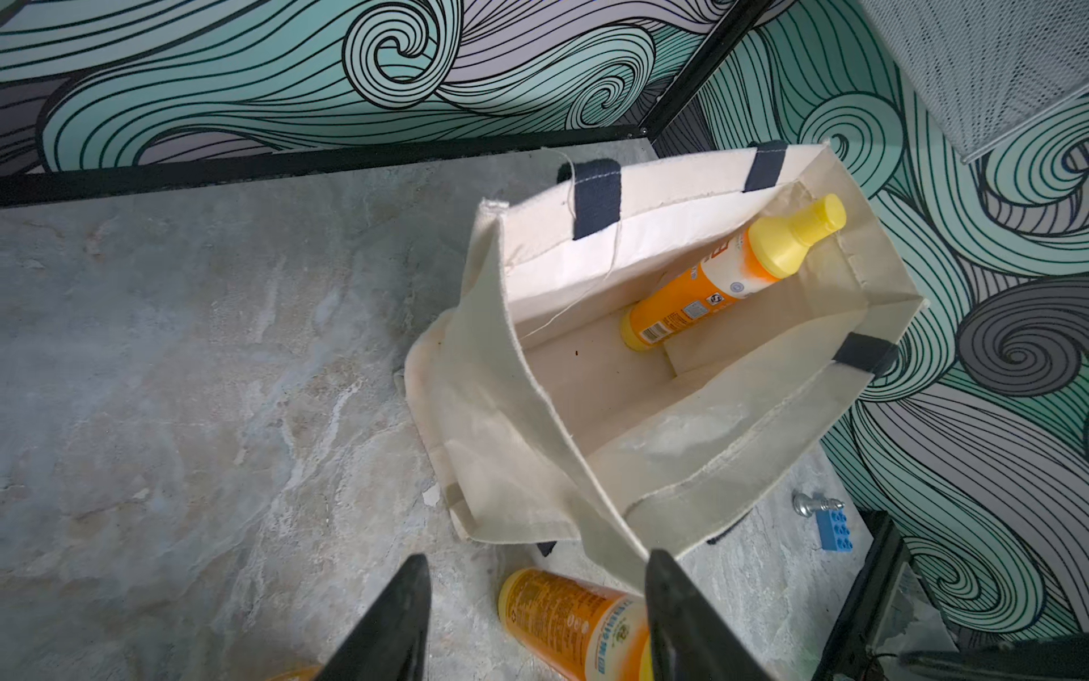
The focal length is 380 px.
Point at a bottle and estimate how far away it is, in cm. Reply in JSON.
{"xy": [762, 253], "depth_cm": 32.0}
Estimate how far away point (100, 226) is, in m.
0.287
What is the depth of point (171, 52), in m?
0.278
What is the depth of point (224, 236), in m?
0.321
